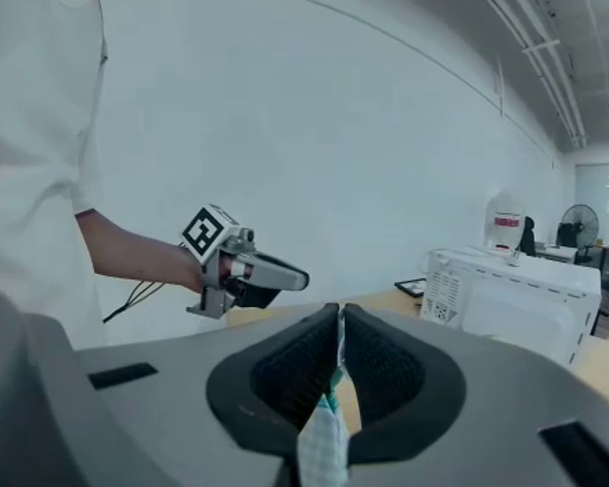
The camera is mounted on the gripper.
What's the camera depth reading for pixel [309, 188]? 85.5 centimetres.
What's the camera depth reading for pixel [368, 204]? 95.5 centimetres.
What's the camera depth reading for pixel [474, 240]? 131.3 centimetres.
What's the camera depth reading for pixel [507, 175]? 135.1 centimetres.
What's the camera depth reading for pixel [154, 277]? 28.5 centimetres.
What's the camera depth reading for pixel [209, 252]? 29.1 centimetres.
